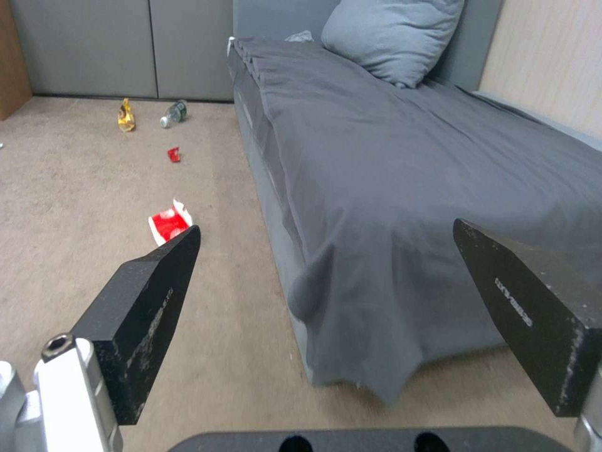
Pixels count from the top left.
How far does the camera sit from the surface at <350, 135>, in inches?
20.7 in

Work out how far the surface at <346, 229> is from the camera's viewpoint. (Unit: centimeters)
36.9 cm

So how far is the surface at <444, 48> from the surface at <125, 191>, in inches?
41.4 in

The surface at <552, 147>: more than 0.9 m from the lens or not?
no

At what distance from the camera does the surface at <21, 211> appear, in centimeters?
77.1 cm

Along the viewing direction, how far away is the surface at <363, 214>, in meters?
0.370 m

